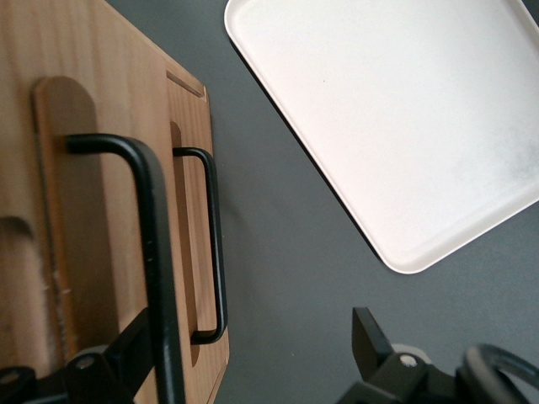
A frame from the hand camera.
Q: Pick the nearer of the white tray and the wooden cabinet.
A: the wooden cabinet
